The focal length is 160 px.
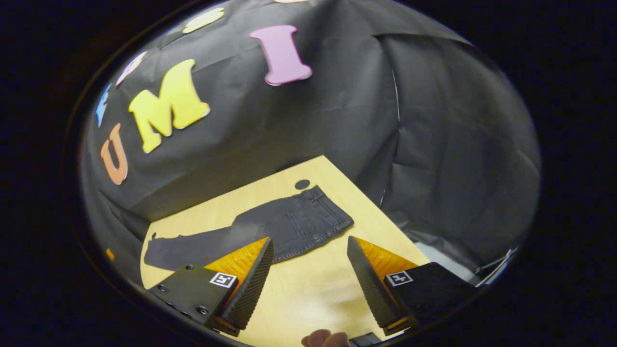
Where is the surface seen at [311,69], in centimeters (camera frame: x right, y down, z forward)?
(0.9, -43.4, 42.5)

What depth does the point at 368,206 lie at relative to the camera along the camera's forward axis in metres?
0.35

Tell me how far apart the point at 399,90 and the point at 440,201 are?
0.67 metres

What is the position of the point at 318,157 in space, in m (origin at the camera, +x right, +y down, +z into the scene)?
(0.037, -0.090, 0.616)

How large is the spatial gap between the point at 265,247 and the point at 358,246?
0.261 ft

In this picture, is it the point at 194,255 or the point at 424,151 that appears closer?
the point at 194,255

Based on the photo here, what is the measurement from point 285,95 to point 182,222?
26.57 inches

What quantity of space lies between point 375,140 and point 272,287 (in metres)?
0.70

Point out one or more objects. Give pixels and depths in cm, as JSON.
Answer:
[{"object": "wooden table", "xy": [308, 289], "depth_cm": 20.5}]

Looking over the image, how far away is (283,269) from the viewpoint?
0.831 feet

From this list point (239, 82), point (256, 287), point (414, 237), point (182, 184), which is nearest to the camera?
point (256, 287)

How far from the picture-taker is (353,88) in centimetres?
50.0

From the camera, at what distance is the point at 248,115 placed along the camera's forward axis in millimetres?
428

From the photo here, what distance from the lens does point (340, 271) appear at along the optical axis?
8.92 inches

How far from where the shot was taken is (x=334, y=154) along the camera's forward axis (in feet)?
2.08

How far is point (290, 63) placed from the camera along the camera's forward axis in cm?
39.0

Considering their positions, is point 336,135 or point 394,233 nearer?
point 394,233

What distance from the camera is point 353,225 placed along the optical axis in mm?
317
